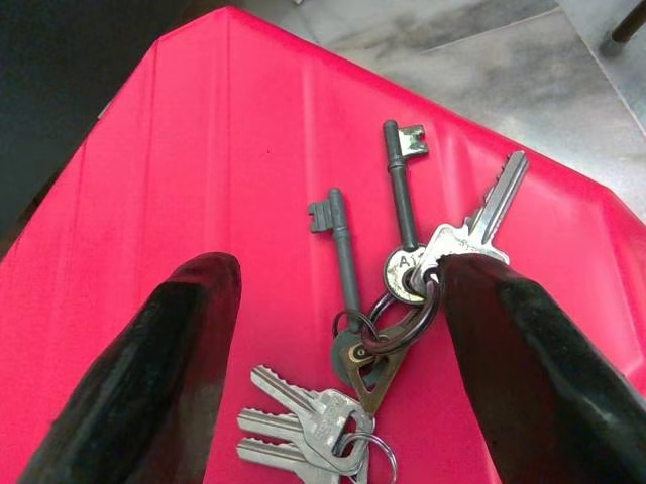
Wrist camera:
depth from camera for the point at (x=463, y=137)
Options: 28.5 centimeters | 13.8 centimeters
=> 13.8 centimeters
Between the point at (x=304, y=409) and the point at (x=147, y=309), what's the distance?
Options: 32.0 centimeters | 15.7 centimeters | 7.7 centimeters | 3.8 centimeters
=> 7.7 centimeters
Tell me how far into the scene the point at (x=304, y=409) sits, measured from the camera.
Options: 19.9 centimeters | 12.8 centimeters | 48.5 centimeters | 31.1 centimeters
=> 12.8 centimeters
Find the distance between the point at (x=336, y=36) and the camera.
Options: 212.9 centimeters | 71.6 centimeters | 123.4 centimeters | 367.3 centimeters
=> 71.6 centimeters
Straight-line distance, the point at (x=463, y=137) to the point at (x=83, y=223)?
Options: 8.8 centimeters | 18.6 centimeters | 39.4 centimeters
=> 18.6 centimeters
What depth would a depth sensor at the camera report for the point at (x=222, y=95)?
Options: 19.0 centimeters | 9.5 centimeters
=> 19.0 centimeters
